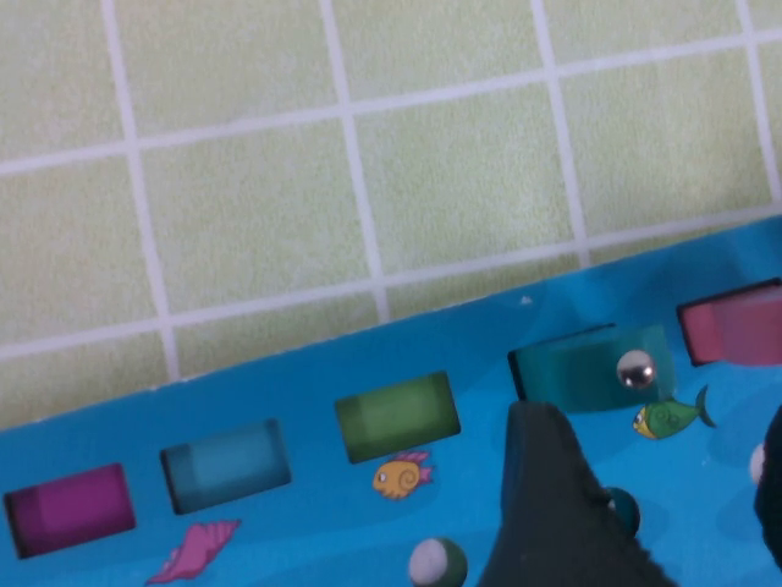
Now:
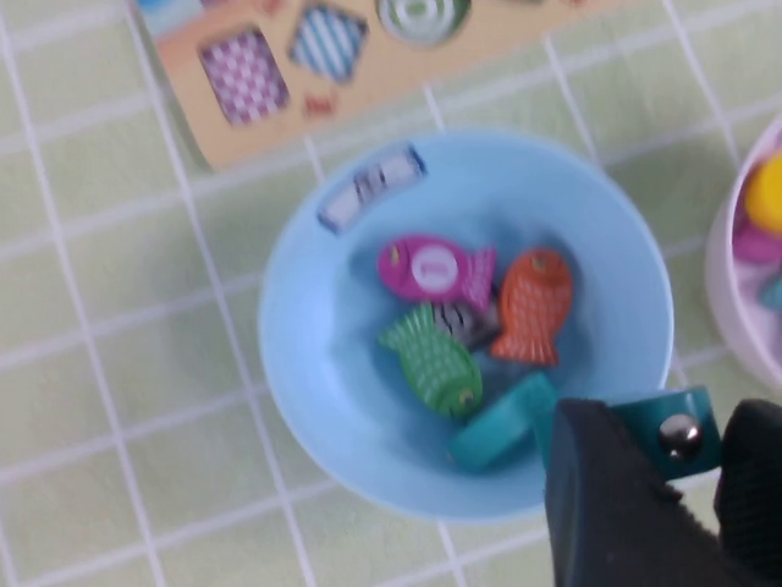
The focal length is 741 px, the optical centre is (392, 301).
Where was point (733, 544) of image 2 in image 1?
on the gripper
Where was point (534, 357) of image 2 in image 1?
out of view
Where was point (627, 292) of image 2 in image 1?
out of view
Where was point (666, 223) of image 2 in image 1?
out of view
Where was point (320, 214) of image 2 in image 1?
out of view
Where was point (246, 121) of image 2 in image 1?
out of view
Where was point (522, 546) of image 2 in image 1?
out of view
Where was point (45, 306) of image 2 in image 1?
out of view
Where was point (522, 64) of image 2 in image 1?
out of view
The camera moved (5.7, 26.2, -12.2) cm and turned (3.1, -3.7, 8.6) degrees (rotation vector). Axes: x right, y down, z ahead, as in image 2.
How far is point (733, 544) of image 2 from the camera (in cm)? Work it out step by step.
In image 1: it moves with the camera, so can't triangulate
Estimated depth ≈ 11.5 cm
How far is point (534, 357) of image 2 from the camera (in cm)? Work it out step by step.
In image 1: out of view, so can't triangulate
Estimated depth ≈ 24.2 cm
